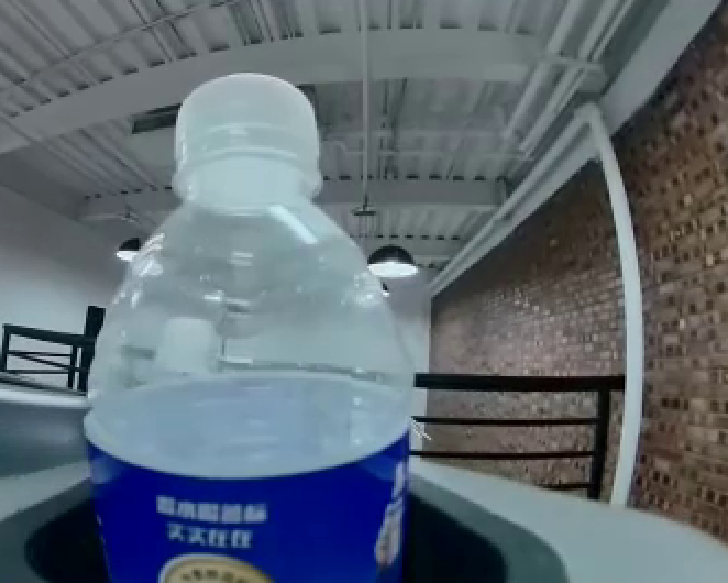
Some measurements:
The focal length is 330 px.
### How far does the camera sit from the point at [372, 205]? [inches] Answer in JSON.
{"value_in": 132.3}

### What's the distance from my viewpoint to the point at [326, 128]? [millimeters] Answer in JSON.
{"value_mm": 2369}

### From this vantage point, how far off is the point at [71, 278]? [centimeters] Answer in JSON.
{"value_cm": 315.1}

